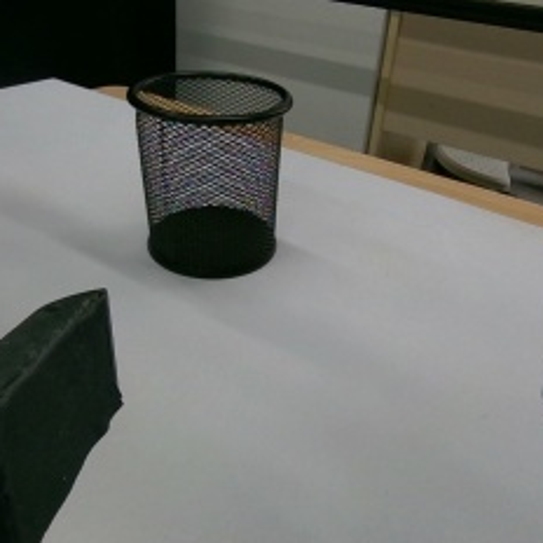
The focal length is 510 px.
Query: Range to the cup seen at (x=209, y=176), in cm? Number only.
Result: 26.9
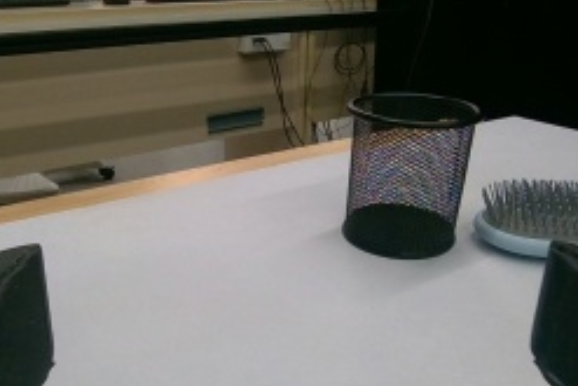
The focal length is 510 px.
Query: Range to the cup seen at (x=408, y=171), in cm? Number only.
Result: 32.8
